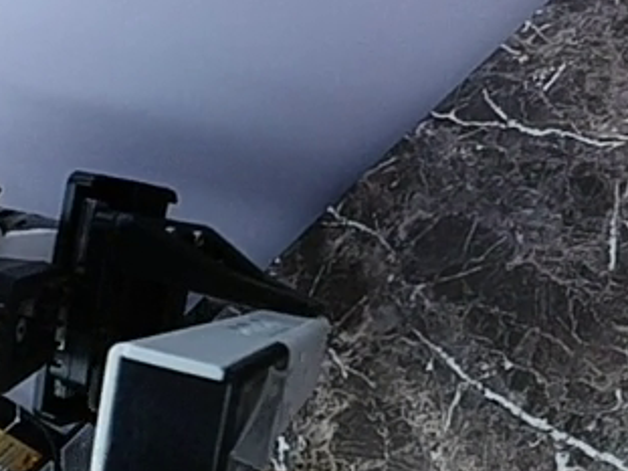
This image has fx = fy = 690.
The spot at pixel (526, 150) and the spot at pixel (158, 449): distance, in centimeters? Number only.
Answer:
56.0
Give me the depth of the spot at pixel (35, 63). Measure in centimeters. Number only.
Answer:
67.9
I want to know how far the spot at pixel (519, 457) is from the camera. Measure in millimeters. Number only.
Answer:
416
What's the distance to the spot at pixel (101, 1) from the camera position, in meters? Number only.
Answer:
0.676
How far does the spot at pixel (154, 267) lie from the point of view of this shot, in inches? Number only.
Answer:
9.7
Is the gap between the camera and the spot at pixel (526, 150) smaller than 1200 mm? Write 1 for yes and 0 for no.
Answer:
1
